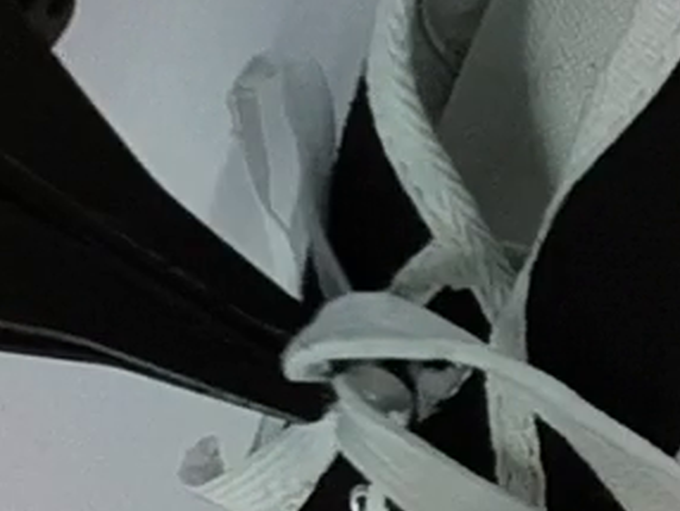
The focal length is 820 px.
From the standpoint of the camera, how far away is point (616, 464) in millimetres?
83

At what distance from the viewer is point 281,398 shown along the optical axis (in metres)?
0.102

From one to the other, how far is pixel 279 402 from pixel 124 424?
0.146 meters

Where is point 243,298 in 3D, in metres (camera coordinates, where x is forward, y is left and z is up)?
(0.100, 0.012, -0.005)

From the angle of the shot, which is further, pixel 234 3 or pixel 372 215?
pixel 234 3

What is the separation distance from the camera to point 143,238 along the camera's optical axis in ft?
0.309

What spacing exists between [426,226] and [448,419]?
26 mm

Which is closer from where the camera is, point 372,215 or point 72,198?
point 72,198

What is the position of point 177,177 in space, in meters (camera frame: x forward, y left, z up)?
(0.244, 0.050, 0.023)

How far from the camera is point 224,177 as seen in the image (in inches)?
9.06

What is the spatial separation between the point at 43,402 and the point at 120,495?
2.07 inches

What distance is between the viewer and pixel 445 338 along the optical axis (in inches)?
3.60

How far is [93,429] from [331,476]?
0.459 feet

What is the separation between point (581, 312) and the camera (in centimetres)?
8.8

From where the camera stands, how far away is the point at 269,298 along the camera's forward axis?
0.102 metres

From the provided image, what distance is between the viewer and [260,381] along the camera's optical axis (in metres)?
0.101

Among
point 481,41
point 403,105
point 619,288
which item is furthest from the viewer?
point 481,41

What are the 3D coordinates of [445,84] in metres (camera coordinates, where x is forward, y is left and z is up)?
(0.129, -0.017, 0.027)

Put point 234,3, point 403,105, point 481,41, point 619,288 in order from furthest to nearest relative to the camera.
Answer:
point 234,3, point 481,41, point 403,105, point 619,288

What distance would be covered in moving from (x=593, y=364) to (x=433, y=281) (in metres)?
0.027

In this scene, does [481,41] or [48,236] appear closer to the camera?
[48,236]

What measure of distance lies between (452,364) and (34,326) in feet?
0.159

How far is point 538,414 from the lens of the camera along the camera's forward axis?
8.7cm
